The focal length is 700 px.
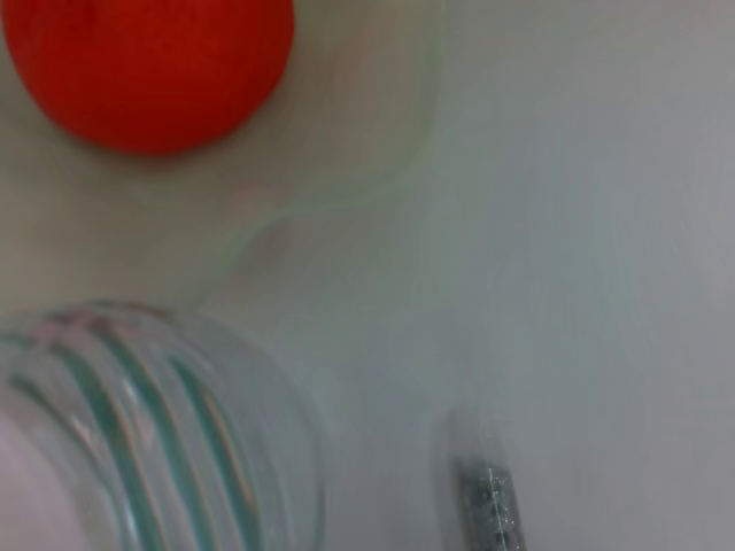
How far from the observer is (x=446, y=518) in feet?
0.66

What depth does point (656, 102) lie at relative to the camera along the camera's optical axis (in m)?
0.23

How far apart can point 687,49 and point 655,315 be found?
0.09 m

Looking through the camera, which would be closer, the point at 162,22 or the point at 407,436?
the point at 162,22

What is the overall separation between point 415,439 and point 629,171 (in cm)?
10.8

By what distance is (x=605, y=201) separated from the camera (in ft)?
0.72

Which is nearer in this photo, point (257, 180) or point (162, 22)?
point (162, 22)

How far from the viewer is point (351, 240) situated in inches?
8.48

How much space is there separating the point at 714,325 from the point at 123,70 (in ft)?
0.60

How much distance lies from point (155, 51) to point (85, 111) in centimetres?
2.8

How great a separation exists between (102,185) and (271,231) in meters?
0.05

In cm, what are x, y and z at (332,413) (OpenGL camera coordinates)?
(-0.8, -4.0, -20.5)

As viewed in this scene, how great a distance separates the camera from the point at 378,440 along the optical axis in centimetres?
20.4

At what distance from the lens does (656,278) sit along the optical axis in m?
0.22

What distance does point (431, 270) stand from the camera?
0.704 feet

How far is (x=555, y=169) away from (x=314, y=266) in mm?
82

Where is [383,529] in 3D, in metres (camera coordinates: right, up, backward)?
(0.006, -0.071, -0.200)

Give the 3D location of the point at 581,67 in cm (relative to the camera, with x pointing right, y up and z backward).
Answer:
(7.2, 6.9, -22.9)

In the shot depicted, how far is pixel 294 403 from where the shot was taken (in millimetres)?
204

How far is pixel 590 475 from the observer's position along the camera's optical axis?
0.20m
